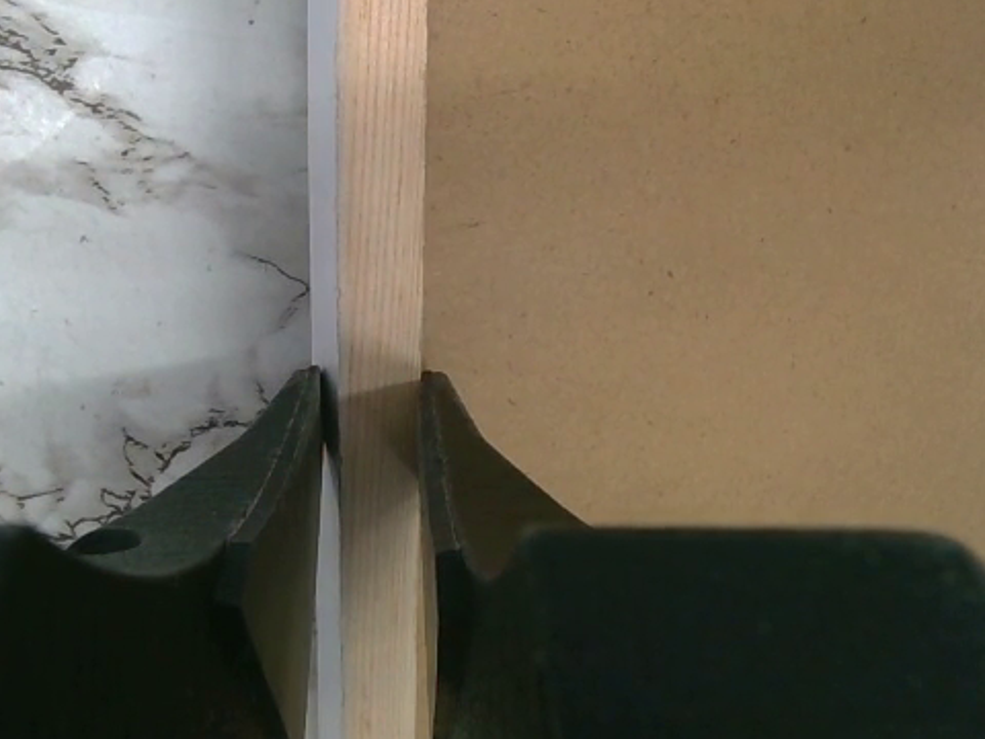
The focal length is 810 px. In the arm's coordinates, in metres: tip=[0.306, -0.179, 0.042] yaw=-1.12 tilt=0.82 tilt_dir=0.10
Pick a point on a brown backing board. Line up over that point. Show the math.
Brown backing board: pixel (741, 165)
Spot straight below the gripper: (372, 391)
Gap right in the image ~ 0.077 m
Gap up in the image ~ 0.043 m
Image right, in the arm's axes = (cos(yaw), sin(yaw)) = (cos(-1.12), sin(-1.12)) = (0.436, -0.900)
Image up, in the arm's axes = (-sin(yaw), cos(yaw)) = (0.900, 0.436)
Move = gap right * image right + gap up * image up = 0.077 * (0.436, -0.900) + 0.043 * (0.900, 0.436) = (0.072, -0.051) m
Target = tip + move = (0.306, -0.179) + (0.072, -0.051) = (0.378, -0.230) m
Length of the move = sqrt(0.072**2 + (-0.051)**2) = 0.088 m
Lined up to begin with (within 0.02 m)? 0.088 >= 0.02, so no
